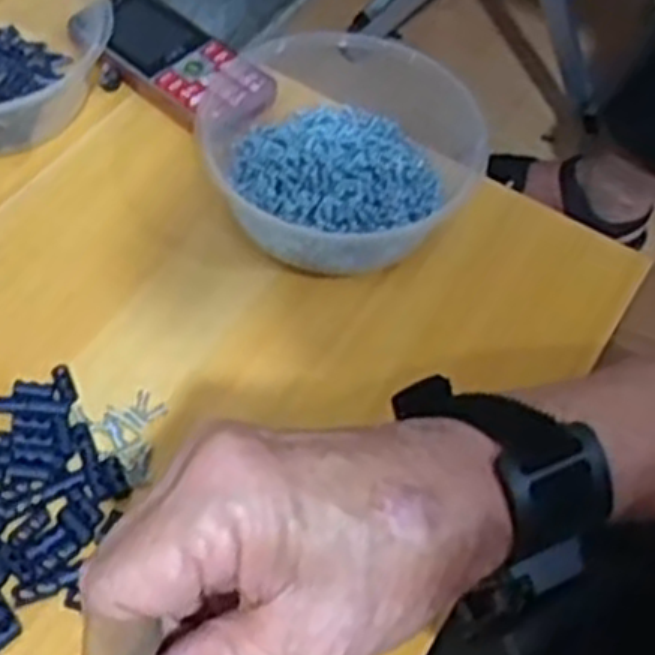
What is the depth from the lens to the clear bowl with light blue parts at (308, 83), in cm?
53.3
